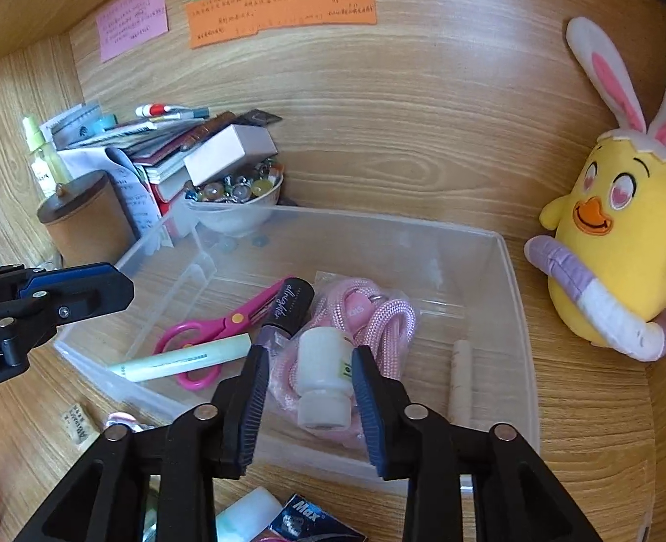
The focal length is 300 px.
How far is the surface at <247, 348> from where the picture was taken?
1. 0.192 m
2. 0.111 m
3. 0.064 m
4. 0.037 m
1
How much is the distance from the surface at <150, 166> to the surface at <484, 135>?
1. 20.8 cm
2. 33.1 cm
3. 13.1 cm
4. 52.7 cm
2
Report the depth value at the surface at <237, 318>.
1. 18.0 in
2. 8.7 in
2
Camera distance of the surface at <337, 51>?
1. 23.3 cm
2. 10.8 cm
1
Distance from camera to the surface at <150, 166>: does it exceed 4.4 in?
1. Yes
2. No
1
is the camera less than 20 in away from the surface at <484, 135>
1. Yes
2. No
1
